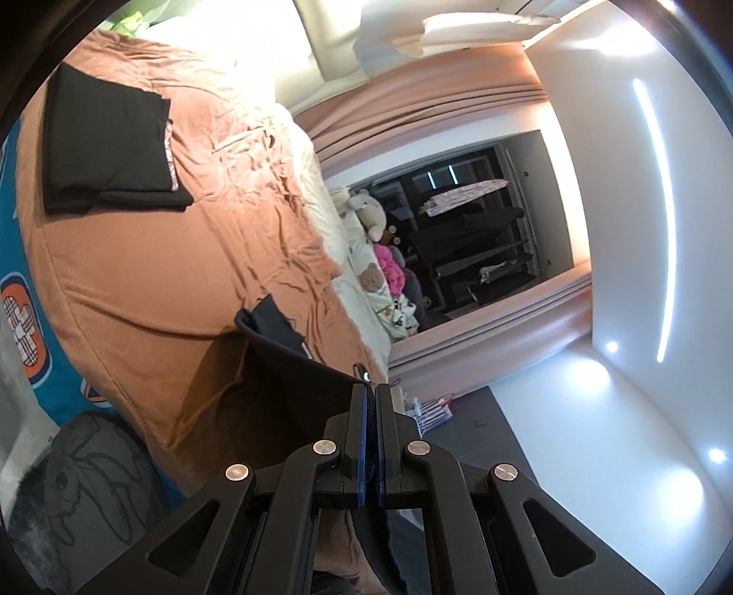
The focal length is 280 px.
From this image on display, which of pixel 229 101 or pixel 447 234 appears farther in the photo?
pixel 447 234

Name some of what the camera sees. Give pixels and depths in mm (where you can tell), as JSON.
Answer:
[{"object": "folded black garment", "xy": [110, 142]}, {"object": "orange bedspread", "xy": [151, 274], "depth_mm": 317}, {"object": "grey cushion", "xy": [91, 485]}, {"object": "small black garment", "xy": [293, 366]}]

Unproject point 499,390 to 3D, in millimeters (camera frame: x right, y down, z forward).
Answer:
(1120, 649, 2169)

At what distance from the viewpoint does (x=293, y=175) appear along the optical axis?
1.069 metres

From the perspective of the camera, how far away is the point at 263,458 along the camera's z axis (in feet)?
1.329

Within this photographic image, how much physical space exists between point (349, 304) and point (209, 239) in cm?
98.8

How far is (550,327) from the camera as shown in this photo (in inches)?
78.34

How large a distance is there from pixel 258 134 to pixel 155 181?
53.7 cm

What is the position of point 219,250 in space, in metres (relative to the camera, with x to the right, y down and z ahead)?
(-0.317, -0.136, 0.523)

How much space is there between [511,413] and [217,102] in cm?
246.4

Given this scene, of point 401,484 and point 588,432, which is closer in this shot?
point 401,484

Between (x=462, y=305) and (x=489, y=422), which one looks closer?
(x=489, y=422)

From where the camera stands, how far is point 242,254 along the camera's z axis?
2.036 ft

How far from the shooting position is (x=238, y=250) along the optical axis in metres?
0.610

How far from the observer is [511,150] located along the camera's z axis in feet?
6.775

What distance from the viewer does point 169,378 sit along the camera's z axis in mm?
294

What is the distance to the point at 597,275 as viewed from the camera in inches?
63.31

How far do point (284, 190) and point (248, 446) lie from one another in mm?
954
